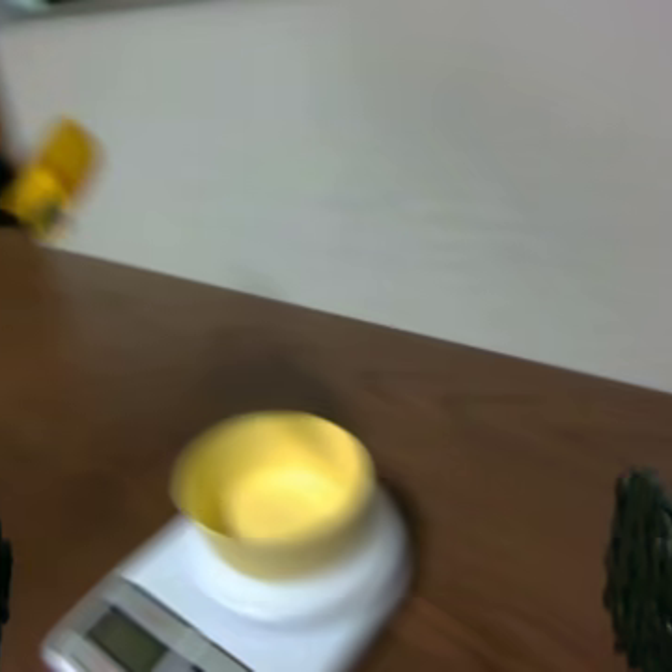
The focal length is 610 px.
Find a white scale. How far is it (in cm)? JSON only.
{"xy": [178, 615], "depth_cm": 36.7}
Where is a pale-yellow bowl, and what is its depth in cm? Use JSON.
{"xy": [273, 475], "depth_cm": 43.3}
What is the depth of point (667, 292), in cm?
53.0
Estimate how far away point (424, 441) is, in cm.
51.2
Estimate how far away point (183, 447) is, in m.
0.545
